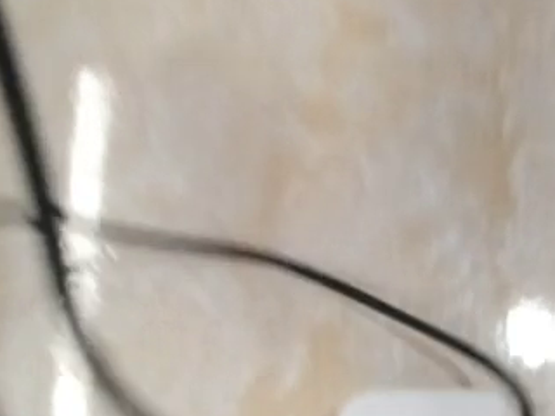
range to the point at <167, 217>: 28.4 centimeters
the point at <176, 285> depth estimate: 27.8 centimeters
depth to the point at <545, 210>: 27.4 centimeters
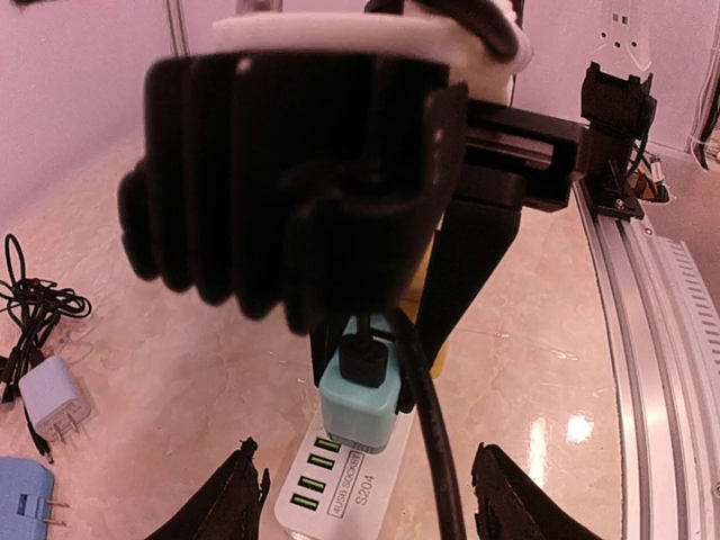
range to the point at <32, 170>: 44.7 centimeters
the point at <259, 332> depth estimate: 27.2 centimeters
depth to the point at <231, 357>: 25.6 centimeters
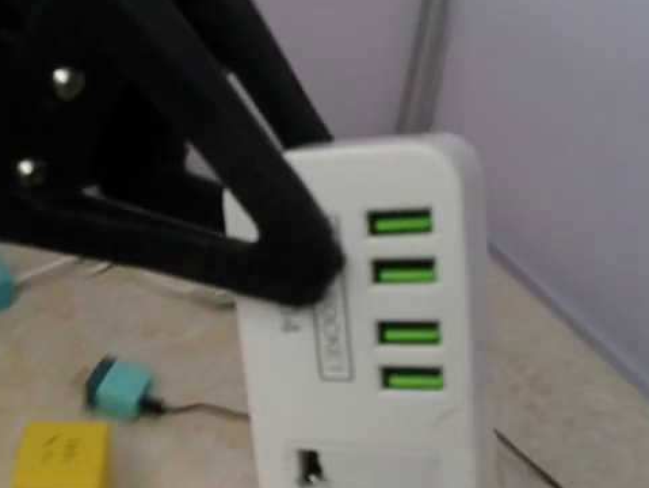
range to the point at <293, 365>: 14.3 centimeters
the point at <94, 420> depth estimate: 52.1 centimeters
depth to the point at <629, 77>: 63.6 centimeters
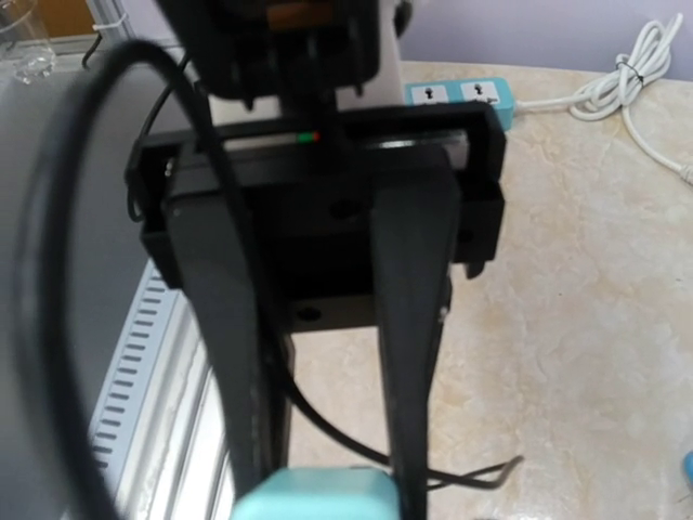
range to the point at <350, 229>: 13.8 centimeters
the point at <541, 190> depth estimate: 48.4 centimeters
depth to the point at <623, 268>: 43.1 centimeters
